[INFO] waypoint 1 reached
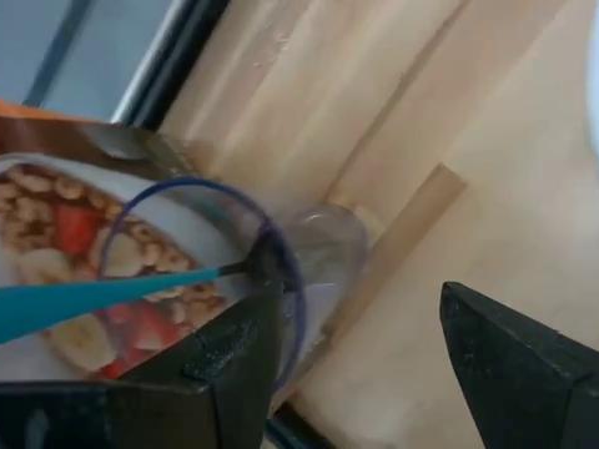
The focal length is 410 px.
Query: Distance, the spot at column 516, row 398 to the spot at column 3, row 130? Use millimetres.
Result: about 246 millimetres
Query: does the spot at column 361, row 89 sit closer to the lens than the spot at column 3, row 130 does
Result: no
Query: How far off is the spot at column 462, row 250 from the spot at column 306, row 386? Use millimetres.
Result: about 152 millimetres
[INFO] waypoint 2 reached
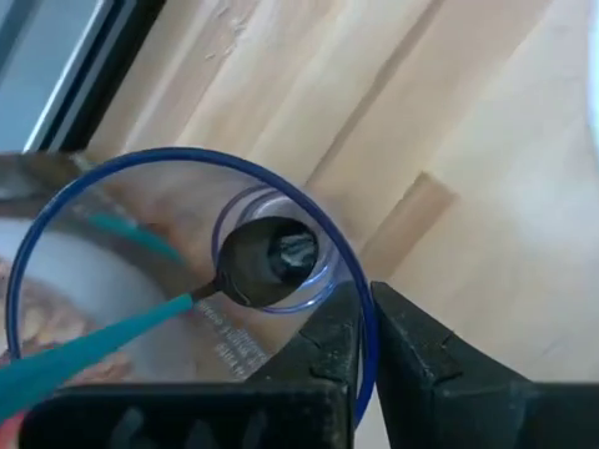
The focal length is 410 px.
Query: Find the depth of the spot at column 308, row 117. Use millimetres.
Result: about 232 millimetres
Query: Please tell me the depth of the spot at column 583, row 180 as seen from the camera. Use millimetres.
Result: about 192 millimetres
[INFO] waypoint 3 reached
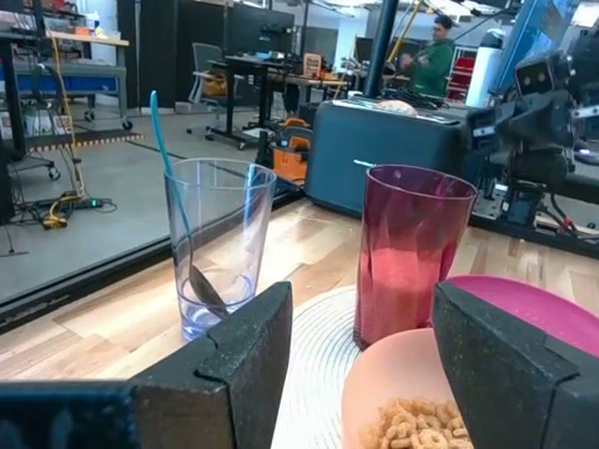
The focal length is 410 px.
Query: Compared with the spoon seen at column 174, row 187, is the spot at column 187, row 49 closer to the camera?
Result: no
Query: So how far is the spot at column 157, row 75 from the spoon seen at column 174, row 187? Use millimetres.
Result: about 5201 millimetres
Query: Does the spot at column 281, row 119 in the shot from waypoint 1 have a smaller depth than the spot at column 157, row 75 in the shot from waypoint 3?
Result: yes
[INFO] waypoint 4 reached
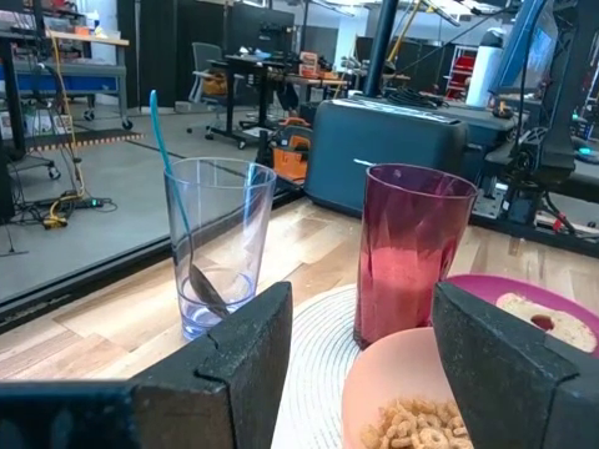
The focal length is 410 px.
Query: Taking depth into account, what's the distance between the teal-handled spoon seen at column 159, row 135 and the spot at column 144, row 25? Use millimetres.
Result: about 5049 millimetres
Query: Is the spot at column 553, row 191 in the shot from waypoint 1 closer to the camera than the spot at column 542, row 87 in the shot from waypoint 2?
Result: no
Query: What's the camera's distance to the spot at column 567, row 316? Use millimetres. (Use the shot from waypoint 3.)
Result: about 410 millimetres
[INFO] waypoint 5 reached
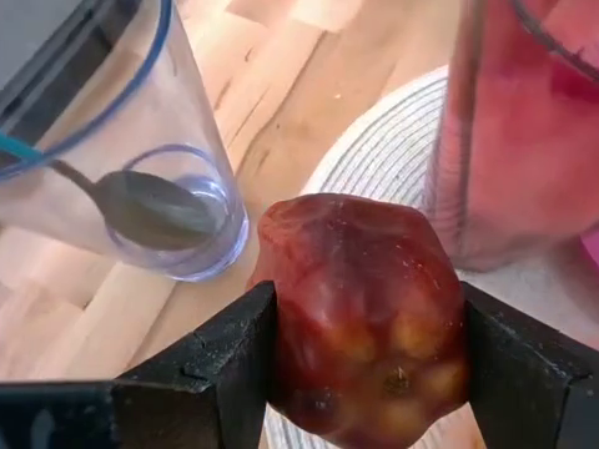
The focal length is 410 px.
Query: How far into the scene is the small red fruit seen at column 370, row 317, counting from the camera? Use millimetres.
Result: about 79 millimetres
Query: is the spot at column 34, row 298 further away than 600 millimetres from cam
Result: no
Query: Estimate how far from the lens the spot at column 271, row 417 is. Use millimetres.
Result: about 199 millimetres
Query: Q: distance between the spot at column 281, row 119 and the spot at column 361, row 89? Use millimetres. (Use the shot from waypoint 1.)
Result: about 59 millimetres
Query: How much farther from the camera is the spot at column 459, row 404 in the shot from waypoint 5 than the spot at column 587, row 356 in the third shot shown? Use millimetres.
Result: 23 millimetres
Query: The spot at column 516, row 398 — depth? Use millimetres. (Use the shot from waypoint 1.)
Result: about 69 millimetres
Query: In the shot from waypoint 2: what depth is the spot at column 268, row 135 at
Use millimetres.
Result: about 240 millimetres
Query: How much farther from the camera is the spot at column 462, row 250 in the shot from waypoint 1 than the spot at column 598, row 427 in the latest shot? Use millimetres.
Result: 197 millimetres
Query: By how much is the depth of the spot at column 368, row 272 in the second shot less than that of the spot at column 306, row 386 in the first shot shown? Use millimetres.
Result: 70 millimetres
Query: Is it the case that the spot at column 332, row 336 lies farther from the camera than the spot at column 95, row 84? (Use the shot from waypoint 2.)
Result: no
